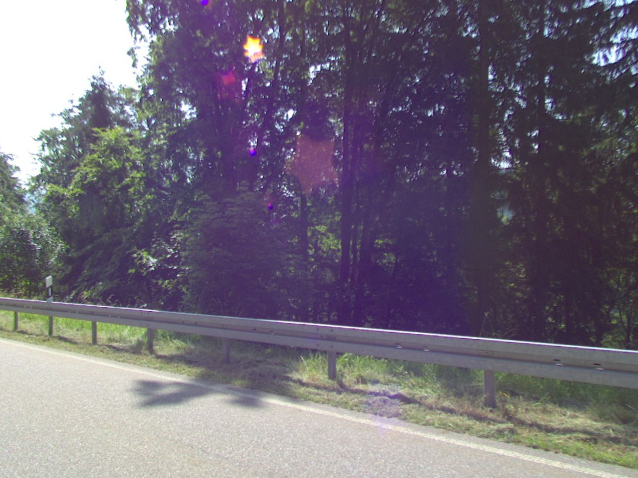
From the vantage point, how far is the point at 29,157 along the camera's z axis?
2789 inches

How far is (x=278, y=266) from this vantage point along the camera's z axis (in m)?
12.3

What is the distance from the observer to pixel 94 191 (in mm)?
29970

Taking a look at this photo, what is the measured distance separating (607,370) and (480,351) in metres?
16.1

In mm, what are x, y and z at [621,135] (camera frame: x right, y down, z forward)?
(14081, -4681, 26440)

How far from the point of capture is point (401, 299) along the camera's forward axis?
71.5ft

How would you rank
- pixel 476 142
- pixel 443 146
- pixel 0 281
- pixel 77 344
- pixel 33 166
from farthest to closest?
pixel 33 166
pixel 0 281
pixel 443 146
pixel 476 142
pixel 77 344

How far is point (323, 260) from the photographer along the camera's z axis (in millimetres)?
26818

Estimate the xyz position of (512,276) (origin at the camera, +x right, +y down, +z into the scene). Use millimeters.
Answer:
(12214, 2350, 35014)

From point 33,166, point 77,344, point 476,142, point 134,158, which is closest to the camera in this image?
point 77,344

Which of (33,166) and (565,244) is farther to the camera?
(33,166)

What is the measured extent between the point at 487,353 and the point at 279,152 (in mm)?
12120

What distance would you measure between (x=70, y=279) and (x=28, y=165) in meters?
47.5

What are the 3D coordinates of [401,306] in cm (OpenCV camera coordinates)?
(323, 259, 2153)

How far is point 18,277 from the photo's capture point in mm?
32421

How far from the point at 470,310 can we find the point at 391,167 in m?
6.44

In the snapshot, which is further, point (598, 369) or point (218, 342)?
point (598, 369)

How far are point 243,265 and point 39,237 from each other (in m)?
27.5

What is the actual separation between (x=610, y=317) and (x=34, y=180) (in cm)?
5605

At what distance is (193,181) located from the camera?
23561 millimetres

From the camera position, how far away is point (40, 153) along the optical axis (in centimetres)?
7081

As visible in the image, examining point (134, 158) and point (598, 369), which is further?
point (598, 369)

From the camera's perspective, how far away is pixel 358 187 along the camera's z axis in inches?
1056
